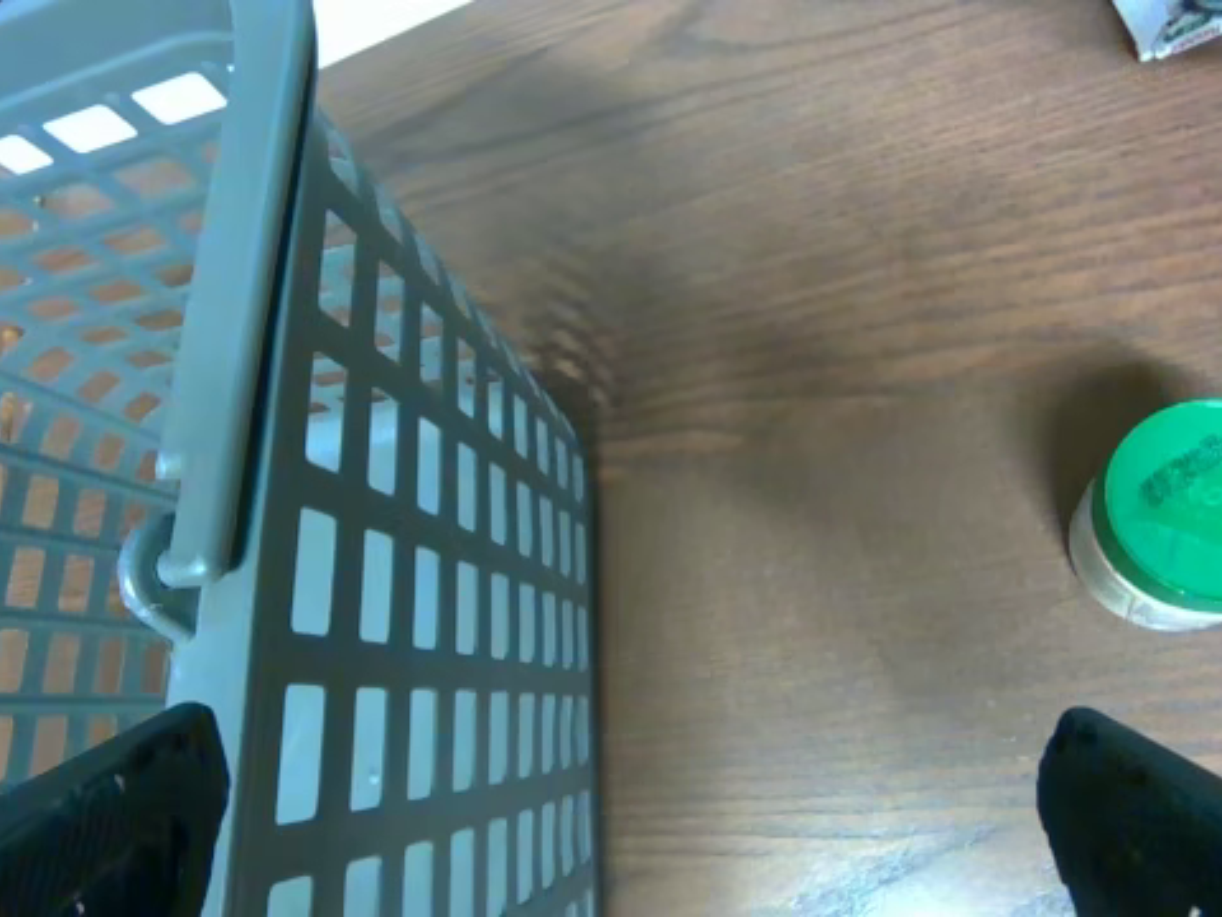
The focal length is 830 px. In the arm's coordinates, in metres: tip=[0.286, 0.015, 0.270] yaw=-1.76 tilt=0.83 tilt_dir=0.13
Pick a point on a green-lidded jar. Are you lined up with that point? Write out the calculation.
Green-lidded jar: pixel (1215, 513)
Spot straight below the gripper: (844, 740)
Gap right in the picture ≈ 0.124 m
Gap up in the picture ≈ 0.066 m
Picture right, in the arm's axes = (cos(yaw), sin(yaw)) = (cos(-1.76), sin(-1.76)) = (-0.188, -0.982)
Picture up, in the arm's axes = (-sin(yaw), cos(yaw)) = (0.982, -0.188)
Move = gap right × picture right + gap up × picture up = 0.124 × (-0.188, -0.982) + 0.066 × (0.982, -0.188) = (0.042, -0.134) m
Target = tip + move = (0.286, 0.015) + (0.042, -0.134) = (0.328, -0.119) m
Distance to move = √(0.042² + (-0.134)²) = 0.140 m
Lined up (within 0.02 m)? 0.140 ≥ 0.02, so no
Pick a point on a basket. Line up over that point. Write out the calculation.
Basket: pixel (202, 482)
Spot straight below the gripper: (844, 740)
Gap right in the picture ≈ -0.071 m
Gap up in the picture ≈ 0.038 m
Picture right, in the arm's axes = (cos(yaw), sin(yaw)) = (cos(-1.76), sin(-1.76)) = (-0.188, -0.982)
Picture up, in the arm's axes = (-sin(yaw), cos(yaw)) = (0.982, -0.188)
Move = gap right × picture right + gap up × picture up = -0.071 × (-0.188, -0.982) + 0.038 × (0.982, -0.188) = (0.051, 0.063) m
Target = tip + move = (0.286, 0.015) + (0.051, 0.063) = (0.337, 0.078) m
Distance to move = √(0.051² + 0.063²) = 0.081 m
Lined up to begin with (within 0.02 m)? 0.081 ≥ 0.02, so no
